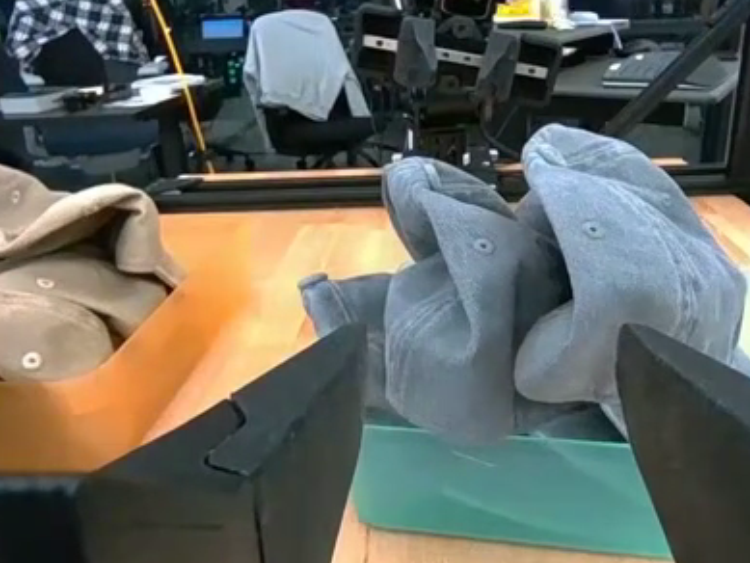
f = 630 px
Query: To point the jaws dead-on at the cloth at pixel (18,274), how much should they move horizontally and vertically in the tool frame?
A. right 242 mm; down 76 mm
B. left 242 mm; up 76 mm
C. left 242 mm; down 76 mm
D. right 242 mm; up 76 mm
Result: C. left 242 mm; down 76 mm
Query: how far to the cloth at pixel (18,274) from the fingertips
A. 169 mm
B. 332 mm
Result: B. 332 mm
